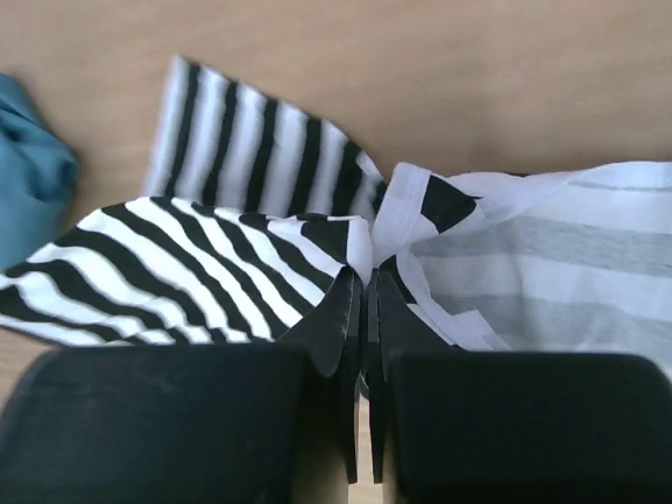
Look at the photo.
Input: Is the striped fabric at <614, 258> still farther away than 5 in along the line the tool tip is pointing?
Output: No
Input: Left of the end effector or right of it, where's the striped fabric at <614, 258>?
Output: right
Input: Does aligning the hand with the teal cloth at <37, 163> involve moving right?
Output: No
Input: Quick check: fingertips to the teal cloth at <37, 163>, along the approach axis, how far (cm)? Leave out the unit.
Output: 20.7
